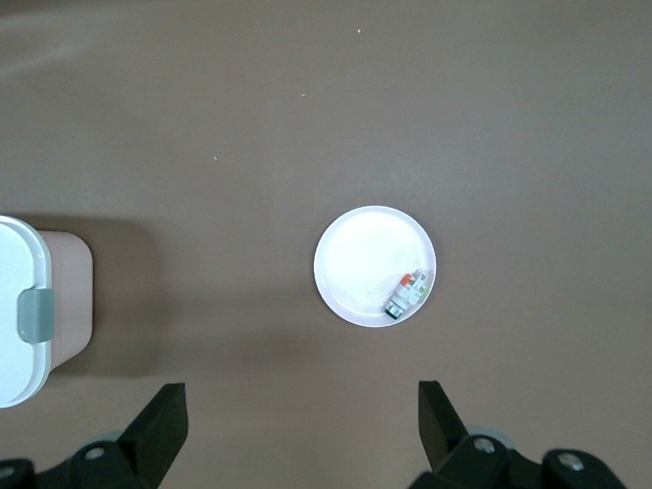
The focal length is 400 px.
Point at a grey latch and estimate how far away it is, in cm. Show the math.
Pixel: (36, 313)
Edge pixels: (36, 289), (36, 343)
Size in pixels = 343 - 289 = 54 px
Actual size ≈ 6.5 cm
Depth = focal length * actual size / size in pixels = 400 * 6.5 / 54 = 48.1 cm
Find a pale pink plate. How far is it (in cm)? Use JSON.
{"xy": [357, 270], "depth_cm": 61.3}
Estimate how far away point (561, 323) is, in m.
0.612
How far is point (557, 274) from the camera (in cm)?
60.9
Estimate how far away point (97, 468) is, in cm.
9.7
